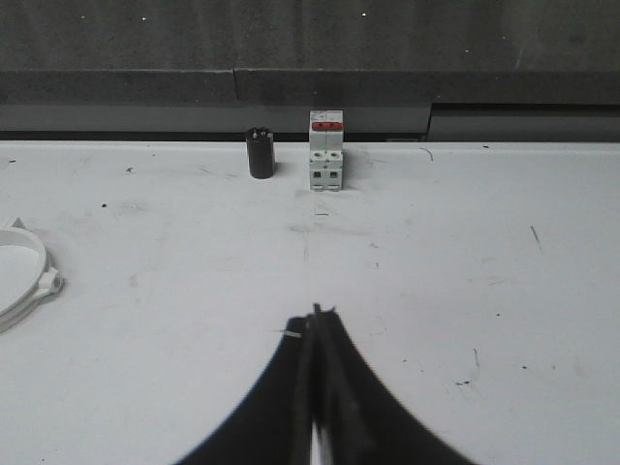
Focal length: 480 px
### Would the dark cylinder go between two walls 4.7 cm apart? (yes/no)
Yes.

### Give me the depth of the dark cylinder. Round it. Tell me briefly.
The depth is 51 cm.

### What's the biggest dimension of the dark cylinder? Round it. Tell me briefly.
Approximately 6 cm.

